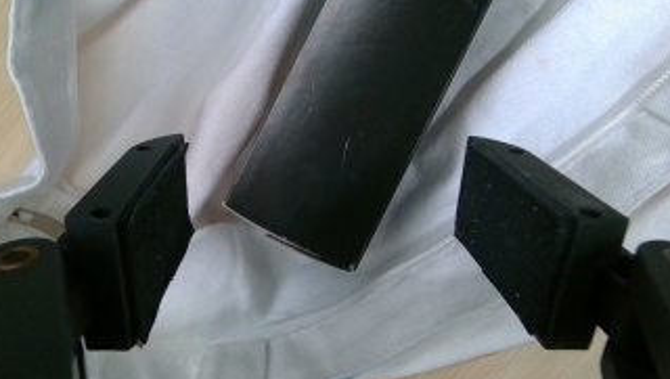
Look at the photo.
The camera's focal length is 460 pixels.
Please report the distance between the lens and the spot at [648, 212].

172 millimeters.

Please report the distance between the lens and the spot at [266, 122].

148 millimeters.

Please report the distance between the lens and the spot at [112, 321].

75 millimeters.

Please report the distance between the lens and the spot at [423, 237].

187 millimeters.

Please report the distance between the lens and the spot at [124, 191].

78 millimeters.

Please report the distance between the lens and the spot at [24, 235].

150 millimeters.

